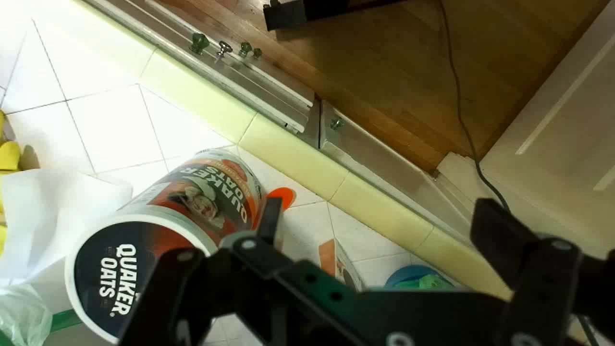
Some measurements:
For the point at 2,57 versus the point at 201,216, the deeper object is the point at 2,57.
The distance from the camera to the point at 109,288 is 11.6 inches.
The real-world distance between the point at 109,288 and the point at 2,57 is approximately 15.5 inches.
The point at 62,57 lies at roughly 18.5 inches from the camera.
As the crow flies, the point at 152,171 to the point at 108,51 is 6.7 inches.
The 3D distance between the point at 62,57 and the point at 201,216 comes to 13.4 inches.
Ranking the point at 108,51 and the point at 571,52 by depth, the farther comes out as the point at 571,52.
